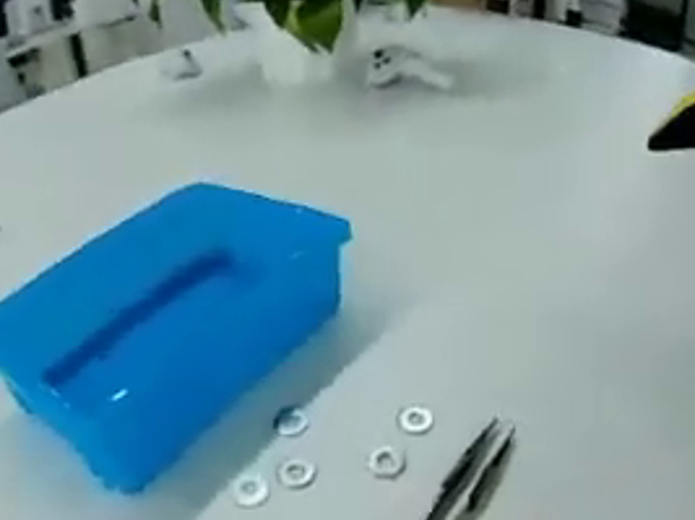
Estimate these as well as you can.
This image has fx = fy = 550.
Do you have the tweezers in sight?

Yes

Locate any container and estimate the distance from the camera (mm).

(x=157, y=334), 287 mm

